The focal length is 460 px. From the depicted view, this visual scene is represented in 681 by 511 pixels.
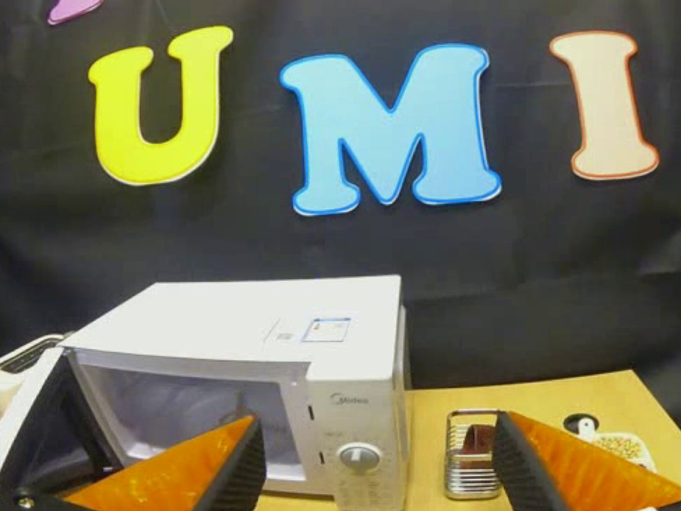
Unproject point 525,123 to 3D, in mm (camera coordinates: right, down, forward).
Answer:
(293, -238, 641)

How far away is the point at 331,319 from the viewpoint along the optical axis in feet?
1.660

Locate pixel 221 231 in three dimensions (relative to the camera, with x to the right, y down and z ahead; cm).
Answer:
(-20.4, -4.6, 74.3)

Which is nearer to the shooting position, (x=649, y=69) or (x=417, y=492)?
(x=417, y=492)

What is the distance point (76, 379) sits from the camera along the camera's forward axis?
1.506 ft

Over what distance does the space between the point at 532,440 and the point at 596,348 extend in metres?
0.691

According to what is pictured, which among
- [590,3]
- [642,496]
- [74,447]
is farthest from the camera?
[590,3]

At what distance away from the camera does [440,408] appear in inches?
25.55

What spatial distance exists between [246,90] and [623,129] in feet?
2.100

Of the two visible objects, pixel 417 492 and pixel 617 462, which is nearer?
pixel 617 462

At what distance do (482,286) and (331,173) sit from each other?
0.320 metres

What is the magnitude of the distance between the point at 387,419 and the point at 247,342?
0.171 metres

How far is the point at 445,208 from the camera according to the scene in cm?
68.8

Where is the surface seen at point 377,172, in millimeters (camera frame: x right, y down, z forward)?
(58, -148, 693)

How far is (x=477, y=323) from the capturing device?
2.331 ft

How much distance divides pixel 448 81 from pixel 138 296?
24.54 inches

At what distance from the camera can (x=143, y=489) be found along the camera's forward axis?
9.5 centimetres

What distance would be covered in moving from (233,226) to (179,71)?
331 mm

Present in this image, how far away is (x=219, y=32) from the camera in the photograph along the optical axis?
2.187 feet

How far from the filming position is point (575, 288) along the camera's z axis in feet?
2.199

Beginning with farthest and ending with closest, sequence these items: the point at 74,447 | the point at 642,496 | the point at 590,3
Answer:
the point at 590,3 > the point at 74,447 > the point at 642,496

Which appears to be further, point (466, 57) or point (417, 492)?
point (466, 57)

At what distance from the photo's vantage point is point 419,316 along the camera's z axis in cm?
72.4
